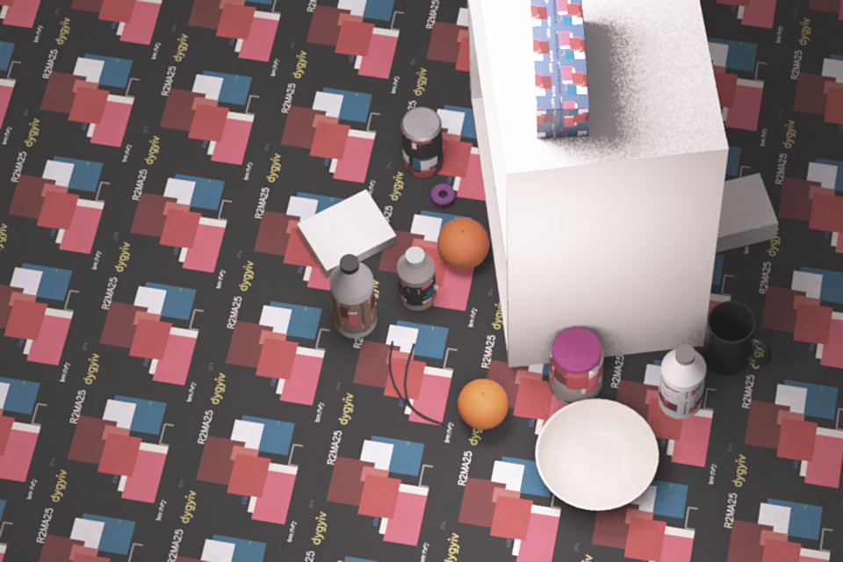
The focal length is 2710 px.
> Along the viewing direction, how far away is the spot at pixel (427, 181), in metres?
4.47 m.
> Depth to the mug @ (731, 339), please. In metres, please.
4.31 m.
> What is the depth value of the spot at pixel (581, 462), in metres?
4.21 m.
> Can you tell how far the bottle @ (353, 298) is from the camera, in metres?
4.22 m.
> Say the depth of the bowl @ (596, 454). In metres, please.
4.22 m.
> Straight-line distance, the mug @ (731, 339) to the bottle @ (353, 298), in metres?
0.61 m.
